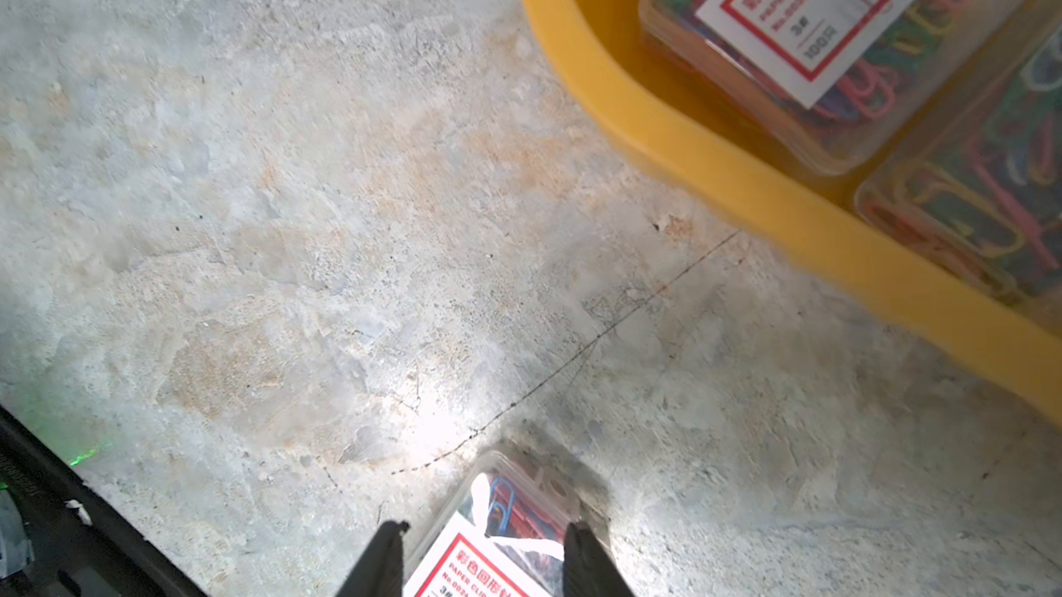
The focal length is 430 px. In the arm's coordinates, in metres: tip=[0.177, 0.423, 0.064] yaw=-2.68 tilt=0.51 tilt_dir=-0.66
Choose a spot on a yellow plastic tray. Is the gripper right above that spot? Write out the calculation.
Yellow plastic tray: pixel (665, 118)
Where the gripper would land: (512, 467)
Offset right in the image ≈ 0.036 m
Offset up in the image ≈ 0.081 m
Image right, in the arm's axes = (cos(yaw), sin(yaw)) = (cos(-2.68), sin(-2.68)) = (-0.895, -0.445)
Image up, in the arm's axes = (-sin(yaw), cos(yaw)) = (0.445, -0.895)
Move = offset right × image right + offset up × image up = 0.036 × (-0.895, -0.445) + 0.081 × (0.445, -0.895) = (0.004, -0.089) m
New position = tip + move = (0.177, 0.423) + (0.004, -0.089) = (0.181, 0.334) m
Distance to move = √(0.004² + (-0.089)²) = 0.089 m
Lined up (within 0.02 m)? 0.089 ≥ 0.02, so no
